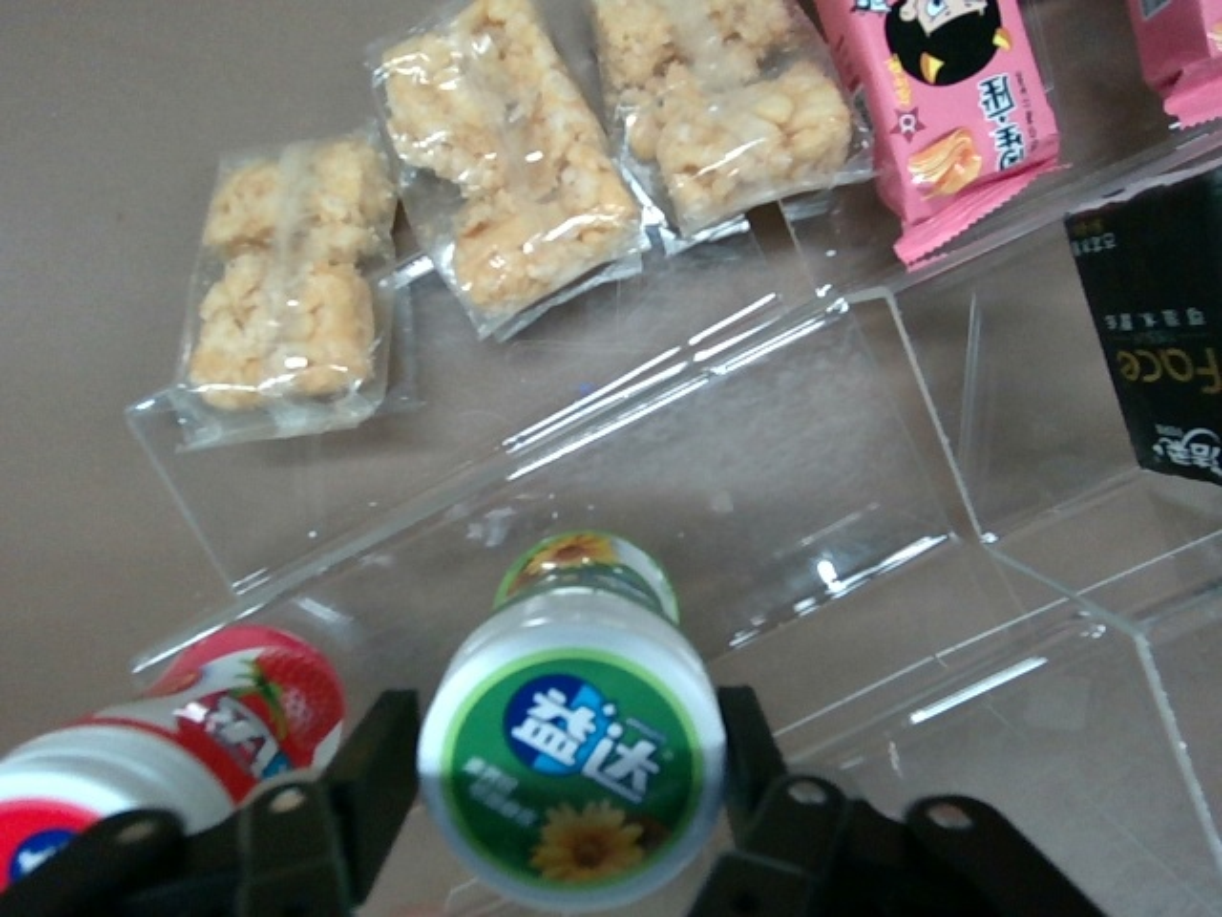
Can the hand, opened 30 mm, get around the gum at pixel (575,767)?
no
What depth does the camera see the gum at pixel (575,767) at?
I'd estimate 128 mm.
